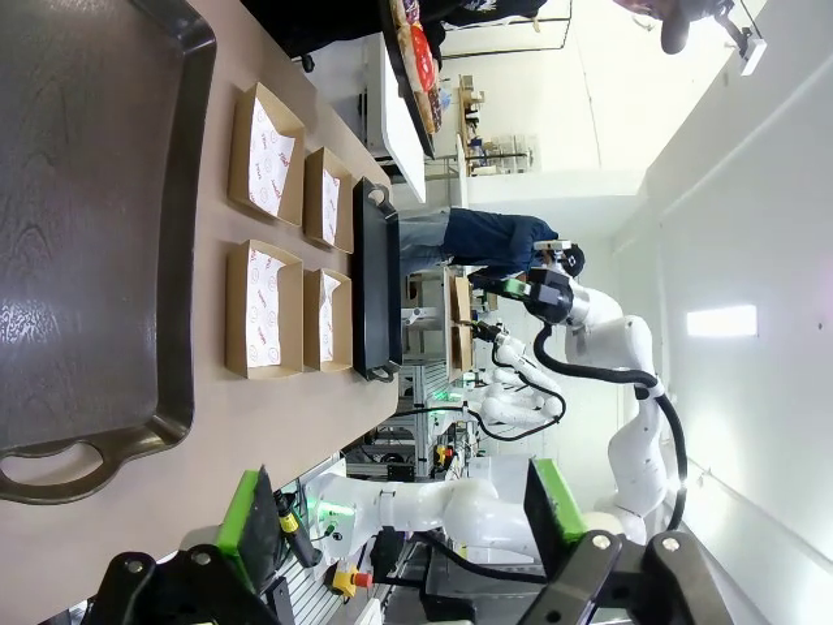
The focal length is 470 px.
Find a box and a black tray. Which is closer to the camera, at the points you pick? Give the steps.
Box: at (290, 276), depth ≈ 59.2 cm
Black tray: at (106, 78), depth ≈ 29.2 cm
Depths: 29.2 < 59.2
Answer: black tray
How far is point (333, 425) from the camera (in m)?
0.779
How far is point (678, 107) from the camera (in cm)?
376.9
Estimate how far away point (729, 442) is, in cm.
250.2
